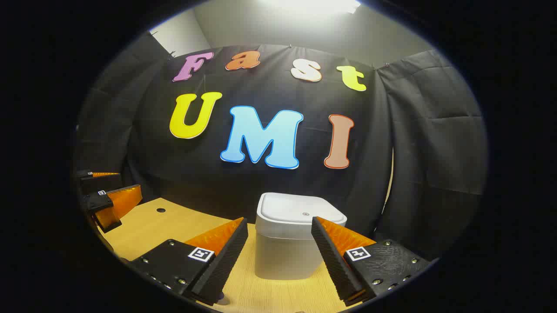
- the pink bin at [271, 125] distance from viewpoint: no pink bin visible
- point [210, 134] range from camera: 579 mm
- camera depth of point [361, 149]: 676 mm
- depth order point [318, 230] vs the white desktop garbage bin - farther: the white desktop garbage bin
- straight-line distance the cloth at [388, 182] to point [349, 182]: 270 mm
